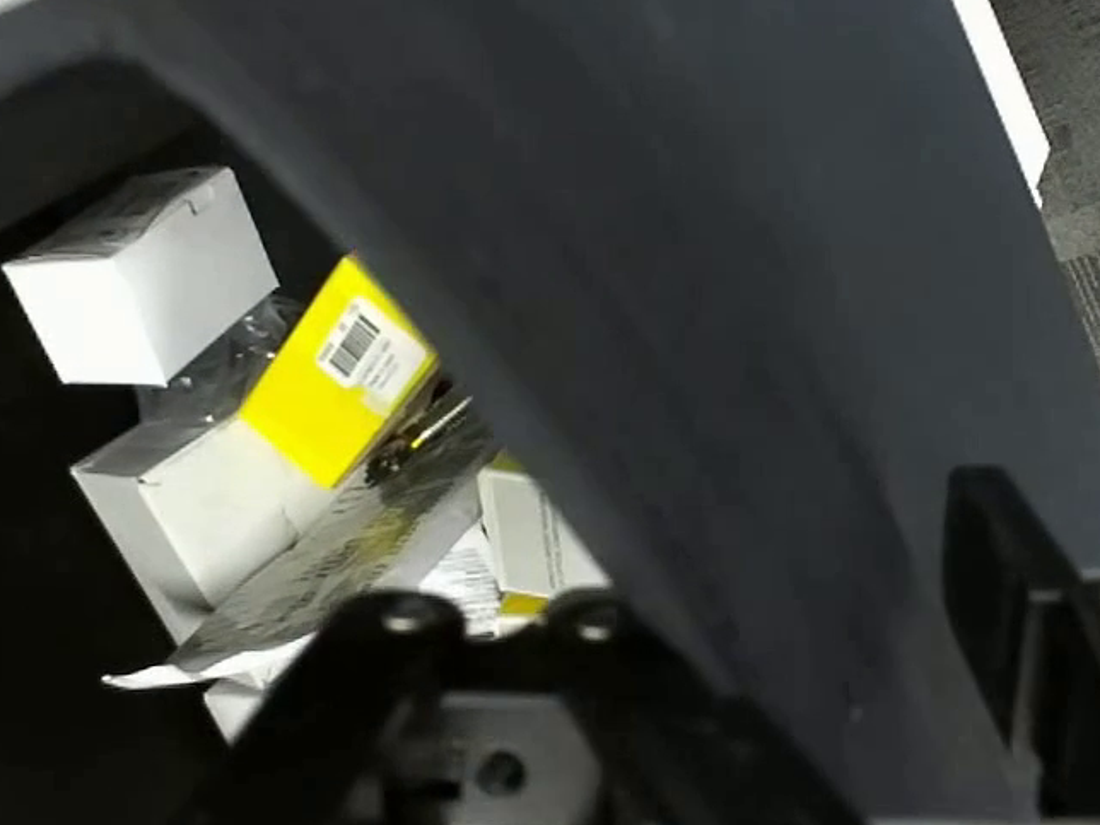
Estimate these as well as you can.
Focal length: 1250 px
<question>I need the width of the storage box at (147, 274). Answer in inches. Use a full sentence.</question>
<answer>To fit around the storage box at (147, 274), the fingers should spread 3.6 in.</answer>
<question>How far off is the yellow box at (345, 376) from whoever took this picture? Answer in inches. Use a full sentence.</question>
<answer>The distance from the camera to the yellow box at (345, 376) is 17.8 in.</answer>
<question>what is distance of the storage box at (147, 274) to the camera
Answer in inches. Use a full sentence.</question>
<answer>The camera depth at the storage box at (147, 274) is 18.0 in.</answer>
